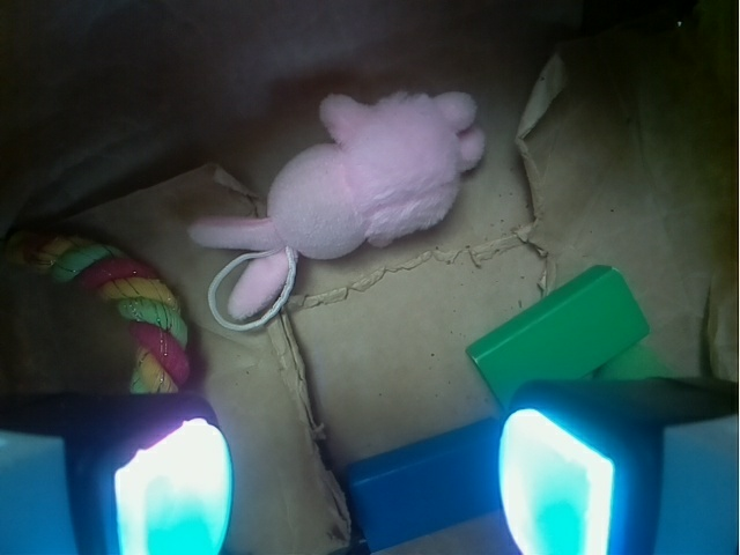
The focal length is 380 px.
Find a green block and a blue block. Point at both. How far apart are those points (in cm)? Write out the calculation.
Green block: at (555, 335), depth ≈ 13.6 cm
Blue block: at (428, 486), depth ≈ 13.8 cm
Offset in the image plane ≈ 7.2 cm
Depth offset = 13.8 − 13.6 = 0.2 cm
Straight-line distance = √(offset in the image plane² + depth offset²) = √(7.2² + 0.2²) = 7.2 cm
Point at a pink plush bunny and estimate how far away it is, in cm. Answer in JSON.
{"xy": [370, 184], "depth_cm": 11.6}
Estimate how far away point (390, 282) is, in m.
0.151
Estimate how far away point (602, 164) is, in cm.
14.4
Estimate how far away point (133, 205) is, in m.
0.141
